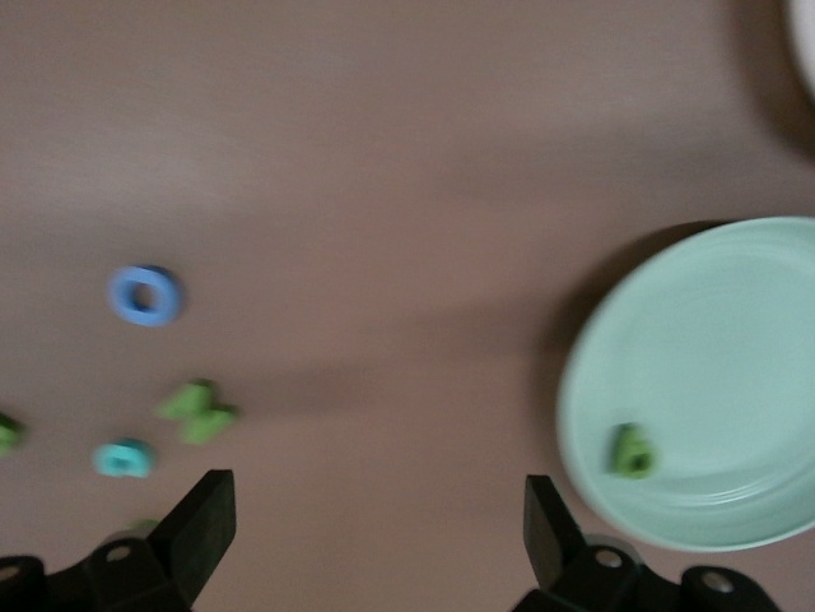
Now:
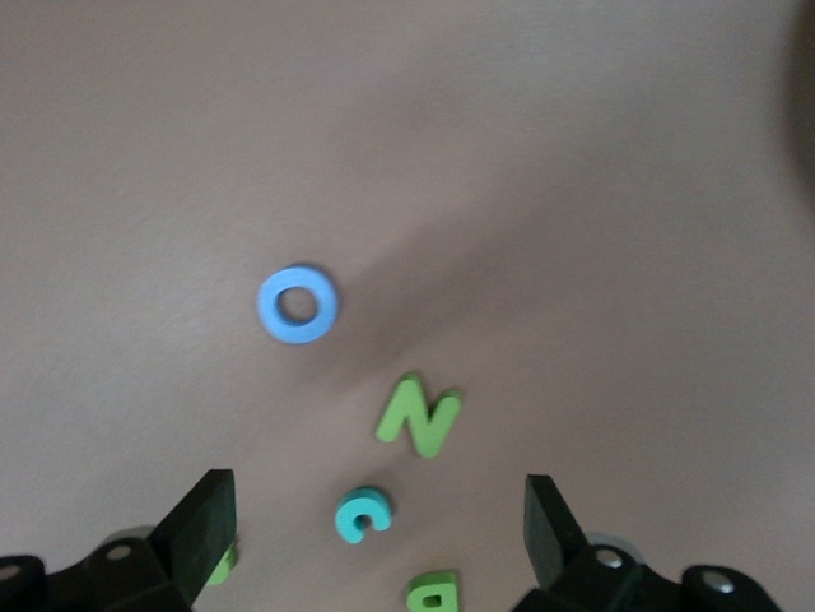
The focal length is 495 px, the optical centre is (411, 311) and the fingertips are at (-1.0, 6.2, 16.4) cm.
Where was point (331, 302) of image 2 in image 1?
[172, 308]
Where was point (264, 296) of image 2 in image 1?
[117, 279]
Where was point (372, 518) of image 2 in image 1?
[129, 465]
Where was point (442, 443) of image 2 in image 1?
[209, 439]
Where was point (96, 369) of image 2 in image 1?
out of view
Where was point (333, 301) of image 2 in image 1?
[173, 307]
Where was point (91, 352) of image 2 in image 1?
out of view
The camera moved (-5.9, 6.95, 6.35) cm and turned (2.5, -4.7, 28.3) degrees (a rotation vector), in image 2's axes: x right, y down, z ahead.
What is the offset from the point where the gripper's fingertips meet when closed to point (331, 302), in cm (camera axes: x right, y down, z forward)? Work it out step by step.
In image 1: (172, 308)
Lens distortion: small
Without the rotation = (172, 308) rotated by (-2.5, 4.7, -28.3) degrees = (249, 429)
Disparity in y = 429 − 302 = 127 px
Pixels from centre = 429 − 311 = 118 px
Depth = (focal length × move down − pixels from centre × move ahead) ÷ disparity = (495 × 6.95 − 118 × 6.35) ÷ 127 = (3440.25 − 749.3) ÷ 127 = 2690.95 ÷ 127 = 21.2 cm
Right of the camera = (x − centre x) × depth ÷ focal length = (331 − 411) × 21.2 ÷ 495 = -3.4 cm
Down from the camera = (y − centre y) × depth ÷ focal length = (302 − 311) × 21.2 ÷ 495 = -0.4 cm
Offset = (right, down, depth) − fingertips = (-3.4, -0.4, 21.2) − (-1.0, 6.2, 16.4) = (-2.4, -6.6, 4.8) cm
Would closing now pinch that exact spot? no
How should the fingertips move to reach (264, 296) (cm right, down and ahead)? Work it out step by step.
In image 1: (117, 279)
Lens distortion: small
Without the rotation = (117, 279) rotated by (-2.5, 4.7, -28.3) degrees = (191, 429)
Disparity in y = 429 − 296 = 133 px
Pixels from centre = 429 − 311 = 118 px
Depth = (focal length × move down − pixels from centre × move ahead) ÷ disparity = (495 × 6.95 − 118 × 6.35) ÷ 133 = (3440.25 − 749.3) ÷ 133 = 2690.95 ÷ 133 = 20.2 cm
Right of the camera = (x − centre x) × depth ÷ focal length = (264 − 411) × 20.2 ÷ 495 = -6.0 cm
Down from the camera = (y − centre y) × depth ÷ focal length = (296 − 311) × 20.2 ÷ 495 = -0.6 cm
Offset = (right, down, depth) − fingertips = (-6.0, -0.6, 20.2) − (-1.0, 6.2, 16.4) = (-5.0, -6.8, 3.8) cm
Would closing now pinch that exact spot? no
